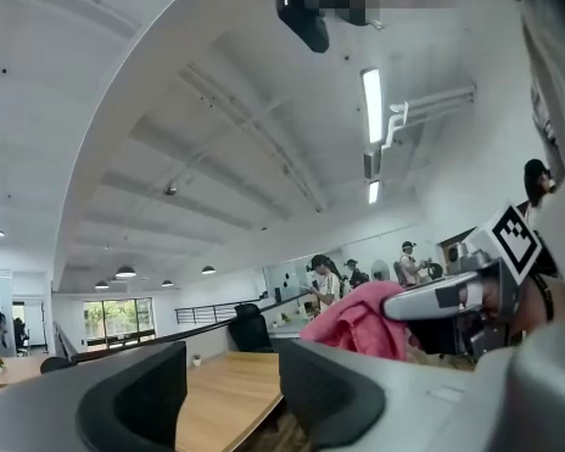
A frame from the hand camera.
Question: Which is closest to the camera between pixel (207, 283) and pixel (200, 87)?
Answer: pixel (200, 87)

Question: Farther one, the cloth @ (354, 319) or pixel (266, 247)?
Answer: Pixel (266, 247), by depth.

Question: Depth to the wooden table @ (230, 400), please. Report lengths in metres.
Answer: The depth is 0.62 m.

